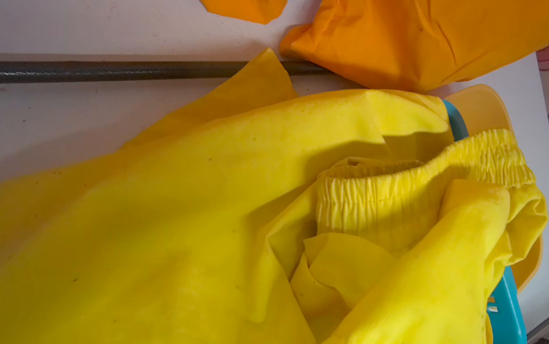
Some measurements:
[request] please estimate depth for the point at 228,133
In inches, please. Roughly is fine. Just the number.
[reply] 7
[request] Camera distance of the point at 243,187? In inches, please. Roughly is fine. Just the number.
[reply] 7
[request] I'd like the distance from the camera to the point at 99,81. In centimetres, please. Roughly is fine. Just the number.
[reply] 26
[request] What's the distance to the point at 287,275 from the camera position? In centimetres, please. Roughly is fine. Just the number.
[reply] 19
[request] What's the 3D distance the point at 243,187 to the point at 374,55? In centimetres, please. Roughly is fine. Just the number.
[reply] 22
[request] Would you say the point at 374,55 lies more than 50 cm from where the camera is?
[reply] No
